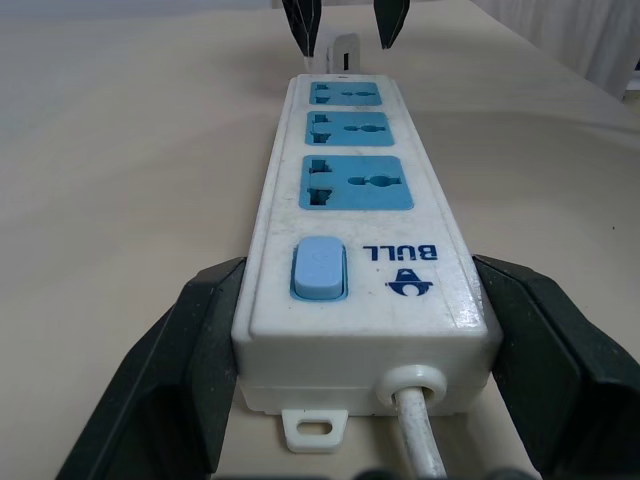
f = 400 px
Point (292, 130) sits 160 mm from the camera.
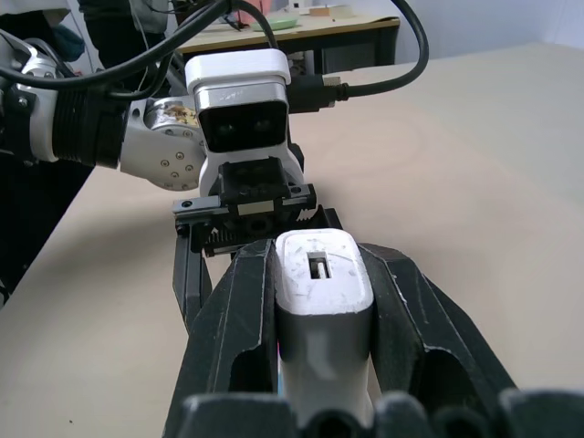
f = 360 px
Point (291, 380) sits 85 mm from the camera.
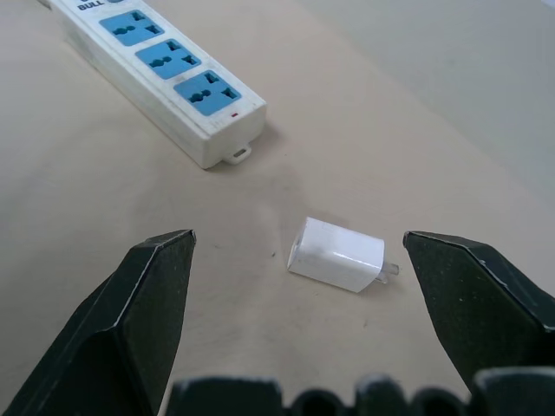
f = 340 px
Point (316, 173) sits 262 mm from the camera.
